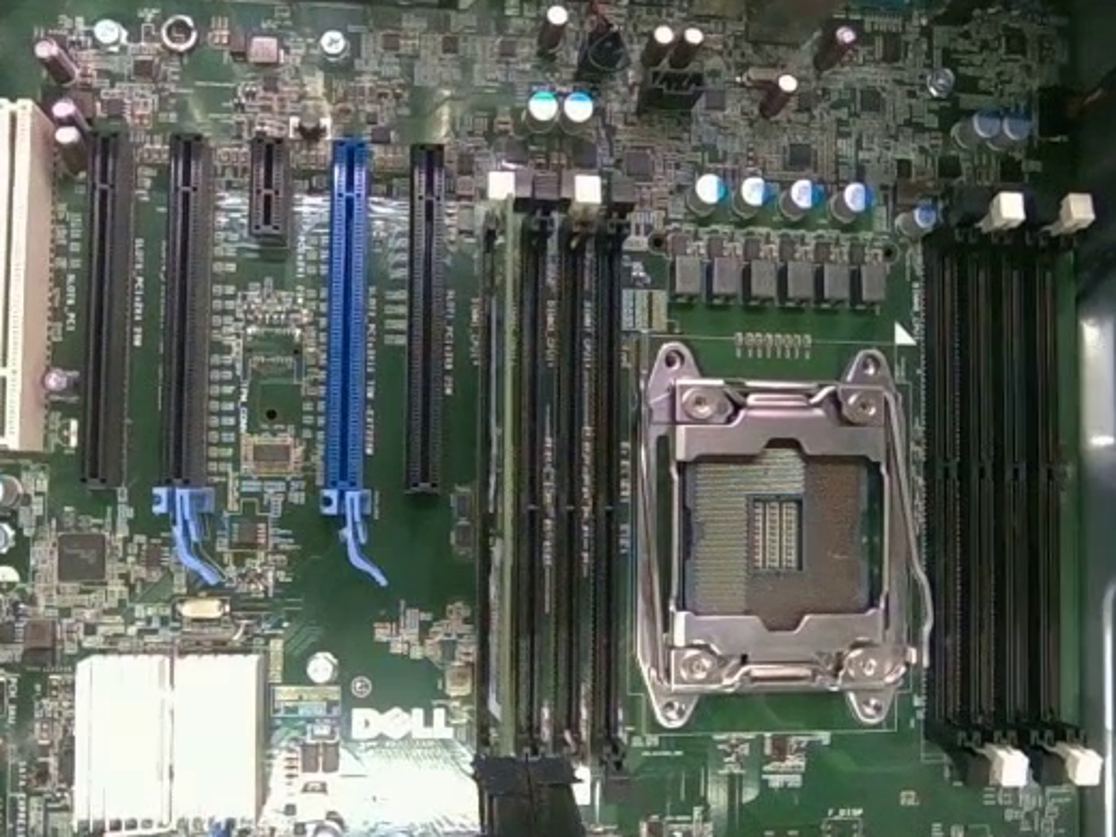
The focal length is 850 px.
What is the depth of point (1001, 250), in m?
0.236
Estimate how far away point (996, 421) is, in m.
0.238
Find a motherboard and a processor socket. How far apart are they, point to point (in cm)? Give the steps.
Motherboard: at (428, 391), depth ≈ 22.6 cm
Processor socket: at (775, 520), depth ≈ 23.1 cm
Offset across the image ≈ 10.1 cm
Depth offset = 23.1 - 22.6 = 0.5 cm
Distance = √(offset across the image² + depth offset²) = √(10.1² + 0.5²) = 10.1 cm
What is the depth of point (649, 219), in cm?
23.4
